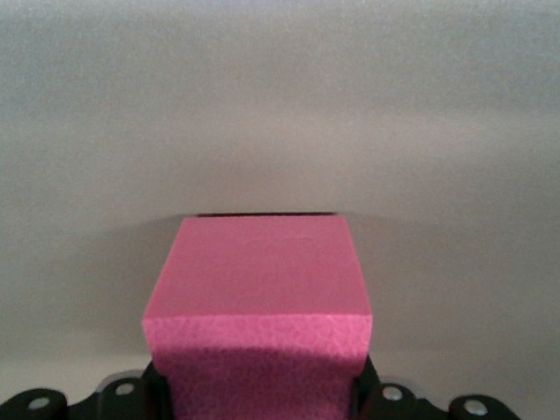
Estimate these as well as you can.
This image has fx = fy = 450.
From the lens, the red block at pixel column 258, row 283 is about 0.127 m away.
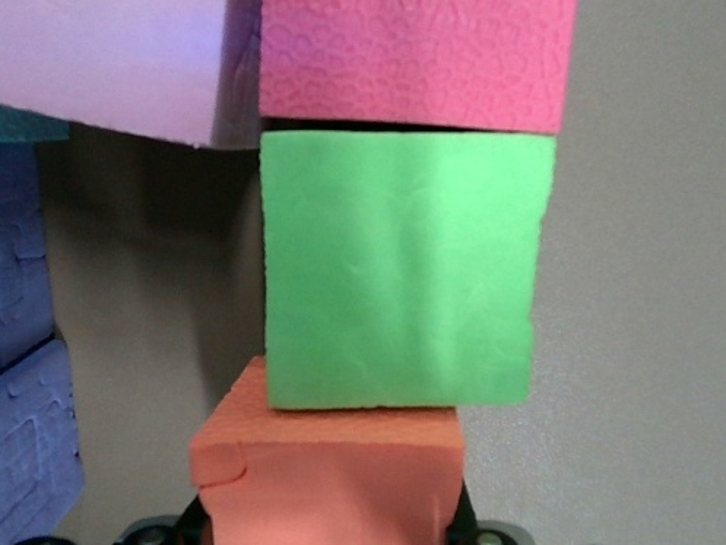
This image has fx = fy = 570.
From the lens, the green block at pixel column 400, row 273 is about 0.119 m away.
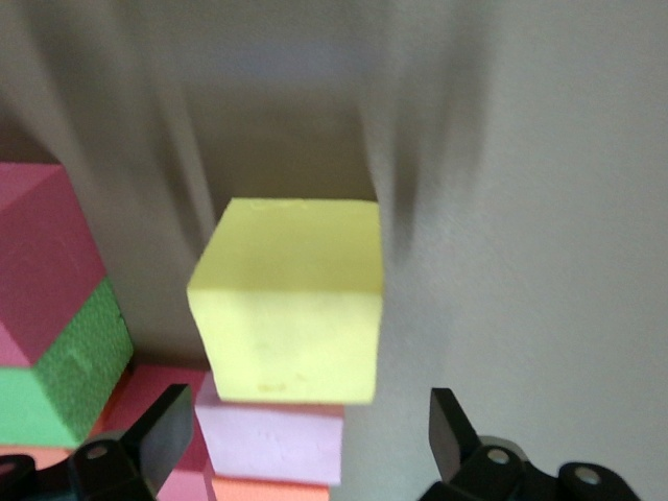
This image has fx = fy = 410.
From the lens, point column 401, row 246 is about 0.183 m away.
